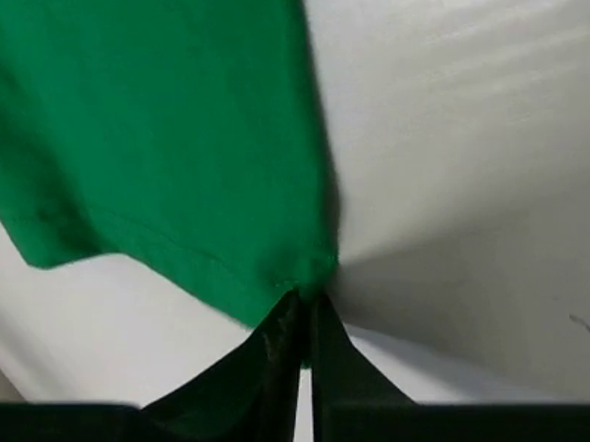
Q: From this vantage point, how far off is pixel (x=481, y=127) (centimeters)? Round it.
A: 9 cm.
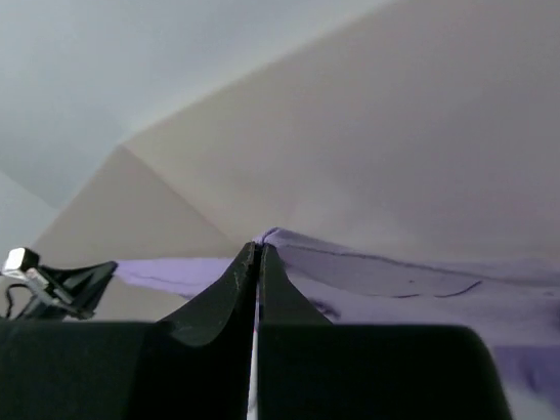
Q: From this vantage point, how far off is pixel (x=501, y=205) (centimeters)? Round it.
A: 49 cm.
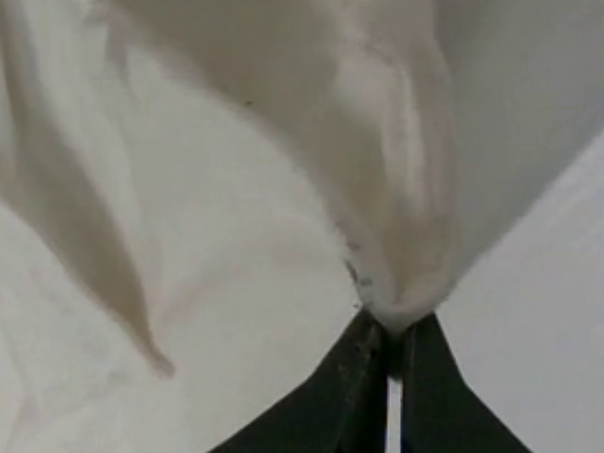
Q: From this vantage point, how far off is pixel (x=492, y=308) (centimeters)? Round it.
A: 22 cm.
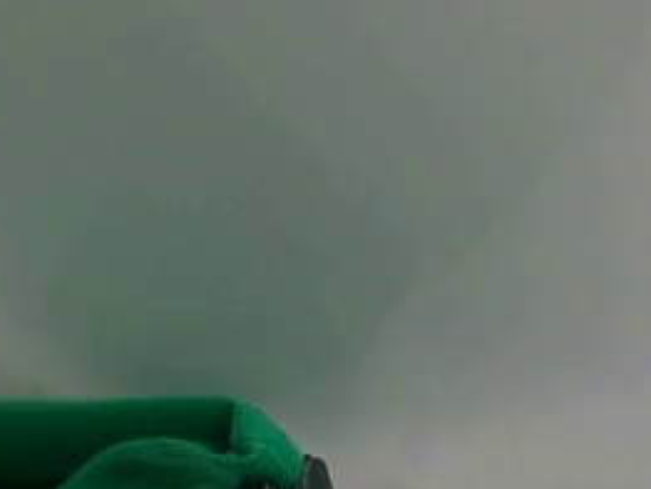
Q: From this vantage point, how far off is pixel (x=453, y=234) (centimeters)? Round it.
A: 55 cm.
